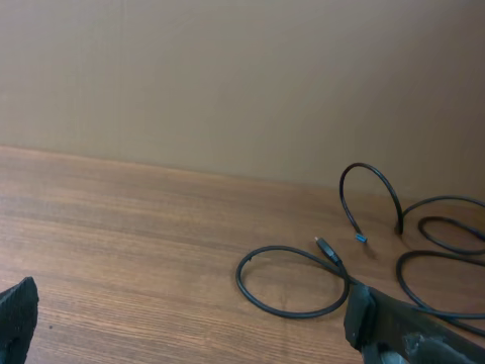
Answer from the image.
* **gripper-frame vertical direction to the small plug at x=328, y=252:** down
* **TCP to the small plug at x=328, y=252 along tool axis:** 27 cm
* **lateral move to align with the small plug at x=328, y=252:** 17 cm to the right
